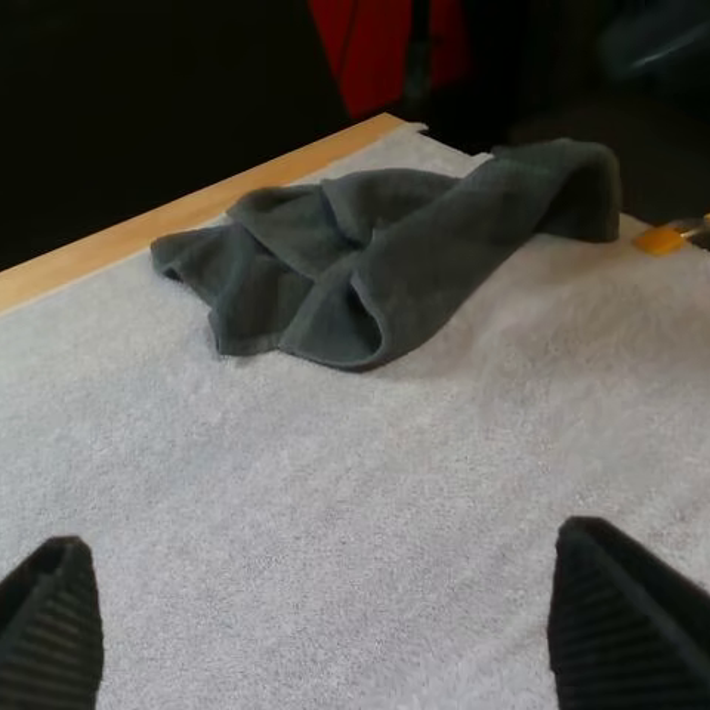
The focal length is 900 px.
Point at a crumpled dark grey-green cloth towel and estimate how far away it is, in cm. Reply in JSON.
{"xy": [386, 253], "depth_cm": 61.4}
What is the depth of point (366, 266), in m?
0.612
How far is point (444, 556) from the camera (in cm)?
48.8
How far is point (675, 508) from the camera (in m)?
0.508
